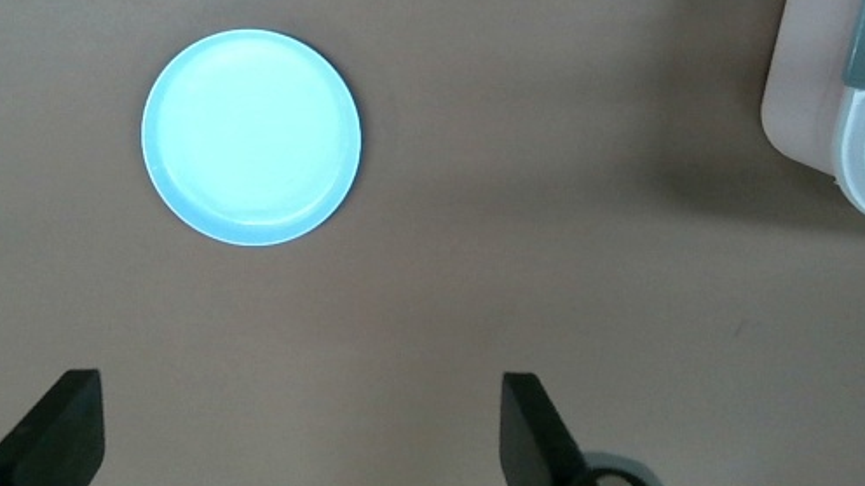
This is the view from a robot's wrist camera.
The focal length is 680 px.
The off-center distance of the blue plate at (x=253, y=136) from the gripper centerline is 6.9 cm left.
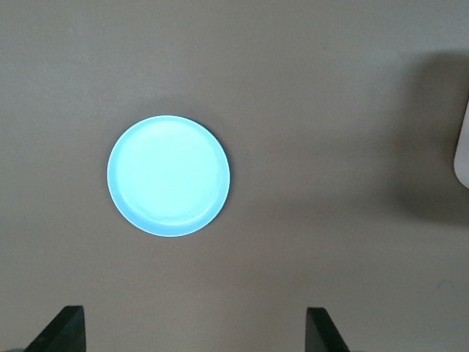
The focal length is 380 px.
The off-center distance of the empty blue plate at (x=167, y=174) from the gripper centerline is 6.9 cm left.
